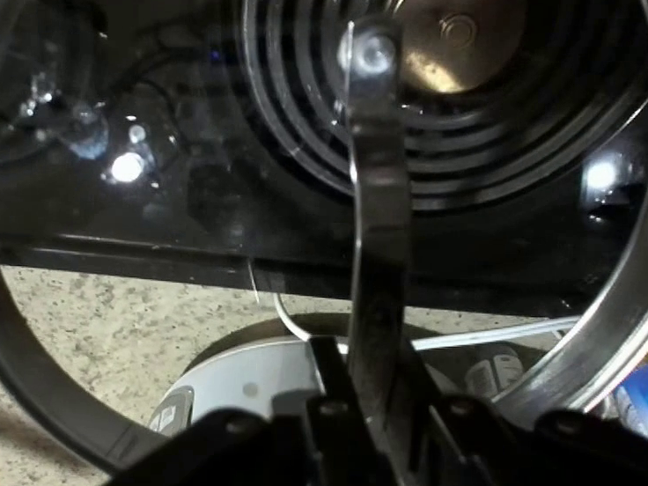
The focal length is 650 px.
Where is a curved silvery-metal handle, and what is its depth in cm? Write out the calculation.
Location: (381, 185)
Endpoints: (354, 216), (411, 215)
Size in the image = sqrt((411 - 354)**2 + (216 - 215)**2) = 57 px
Actual size ~ 1.2 cm
Depth = focal length * actual size / size in the image = 650 * 1.2 / 57 = 13.7 cm
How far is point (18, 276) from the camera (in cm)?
45.7
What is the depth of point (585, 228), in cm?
36.4
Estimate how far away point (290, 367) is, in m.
0.427
